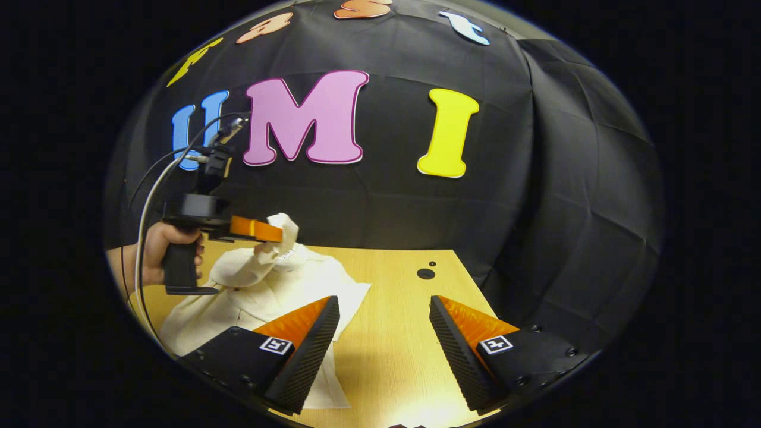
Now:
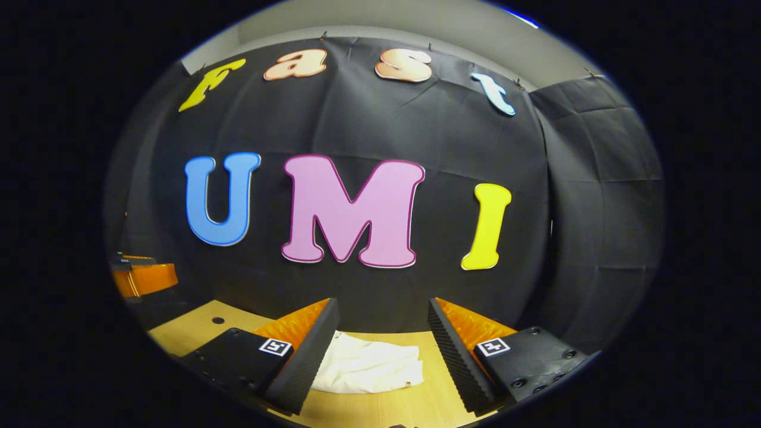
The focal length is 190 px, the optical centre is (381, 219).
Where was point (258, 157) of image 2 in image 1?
[227, 92]
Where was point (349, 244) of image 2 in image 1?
[297, 142]
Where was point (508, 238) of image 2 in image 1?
[477, 149]
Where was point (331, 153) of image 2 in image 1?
[284, 74]
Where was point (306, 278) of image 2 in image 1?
[265, 182]
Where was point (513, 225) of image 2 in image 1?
[483, 136]
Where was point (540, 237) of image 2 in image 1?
[521, 160]
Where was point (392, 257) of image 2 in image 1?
[338, 152]
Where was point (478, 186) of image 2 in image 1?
[433, 90]
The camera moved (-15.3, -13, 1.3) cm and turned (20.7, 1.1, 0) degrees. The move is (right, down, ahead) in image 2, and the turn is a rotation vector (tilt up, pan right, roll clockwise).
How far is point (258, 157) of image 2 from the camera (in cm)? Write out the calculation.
Same point in image 1: (227, 92)
Lens distortion: too large to triangulate
Depth ~ 40.9 cm
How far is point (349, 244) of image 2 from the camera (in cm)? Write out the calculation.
Same point in image 1: (297, 142)
Lens distortion: too large to triangulate
Depth ~ 47.0 cm
